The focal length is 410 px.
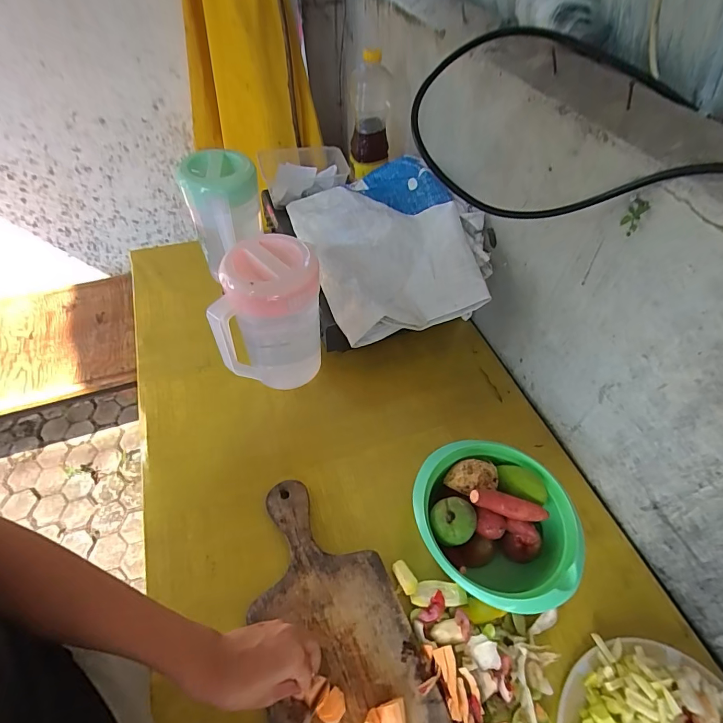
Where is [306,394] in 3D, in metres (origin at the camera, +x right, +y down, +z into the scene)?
(-0.091, 0.055, 0.681)

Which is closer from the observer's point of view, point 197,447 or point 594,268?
point 594,268

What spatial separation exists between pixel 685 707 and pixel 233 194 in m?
0.84

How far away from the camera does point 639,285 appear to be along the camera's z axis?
0.44 meters

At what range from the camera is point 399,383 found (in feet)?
2.34

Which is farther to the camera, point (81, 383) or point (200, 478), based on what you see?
point (81, 383)

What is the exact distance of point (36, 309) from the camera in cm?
111.4

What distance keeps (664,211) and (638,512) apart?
0.38 metres

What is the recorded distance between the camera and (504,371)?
0.72 metres

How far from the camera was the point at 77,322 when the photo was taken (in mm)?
1127

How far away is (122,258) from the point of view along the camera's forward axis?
126.4cm

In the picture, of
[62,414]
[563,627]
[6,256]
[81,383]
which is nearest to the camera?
[563,627]

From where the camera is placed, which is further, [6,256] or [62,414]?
[62,414]

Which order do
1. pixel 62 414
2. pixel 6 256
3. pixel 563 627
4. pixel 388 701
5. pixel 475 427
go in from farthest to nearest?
pixel 62 414 → pixel 6 256 → pixel 475 427 → pixel 563 627 → pixel 388 701

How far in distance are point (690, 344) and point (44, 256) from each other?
1505 mm

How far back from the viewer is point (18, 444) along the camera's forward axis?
57.37 inches

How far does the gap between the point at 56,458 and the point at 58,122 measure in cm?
106.4

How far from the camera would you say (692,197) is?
0.37m

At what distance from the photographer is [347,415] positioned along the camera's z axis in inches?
26.27

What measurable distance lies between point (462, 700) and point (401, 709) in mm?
63

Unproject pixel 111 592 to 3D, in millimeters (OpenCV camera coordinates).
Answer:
(-211, 195, 348)

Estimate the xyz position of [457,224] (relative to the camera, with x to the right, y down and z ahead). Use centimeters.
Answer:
(15.5, -22.0, 66.5)

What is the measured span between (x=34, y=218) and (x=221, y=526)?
1073mm
